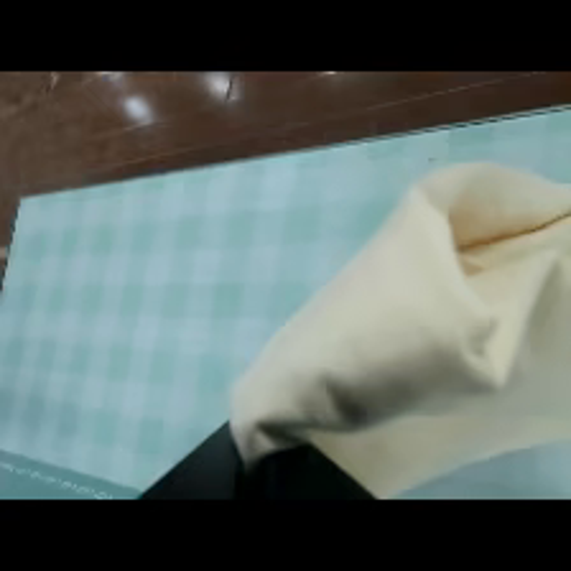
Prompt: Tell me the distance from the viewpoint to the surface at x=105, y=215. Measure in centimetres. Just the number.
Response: 78.7

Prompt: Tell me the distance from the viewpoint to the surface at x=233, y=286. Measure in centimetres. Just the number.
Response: 62.5

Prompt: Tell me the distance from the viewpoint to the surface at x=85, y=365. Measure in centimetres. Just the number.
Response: 75.7

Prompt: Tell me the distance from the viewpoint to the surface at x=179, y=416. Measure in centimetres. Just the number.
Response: 64.4

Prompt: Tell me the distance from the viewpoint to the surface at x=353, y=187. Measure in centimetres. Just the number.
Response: 55.1

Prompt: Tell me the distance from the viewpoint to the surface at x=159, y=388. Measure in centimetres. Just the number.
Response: 66.9

